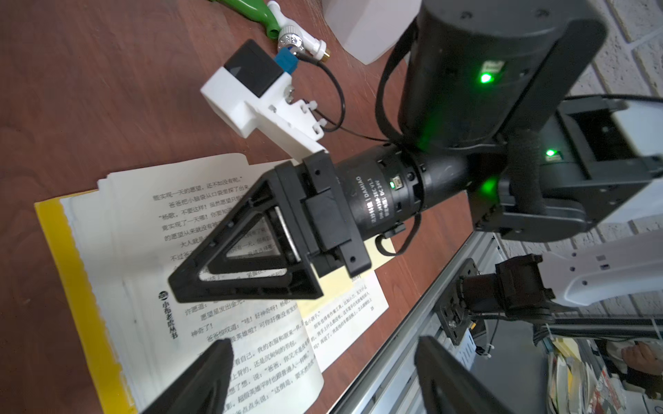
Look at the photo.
How far is the page located at (335, 326) in front of your fingers, counting only the direction they point, in cm? No need to be exact. Reply in plain English. Answer: 11cm from the fingertips.
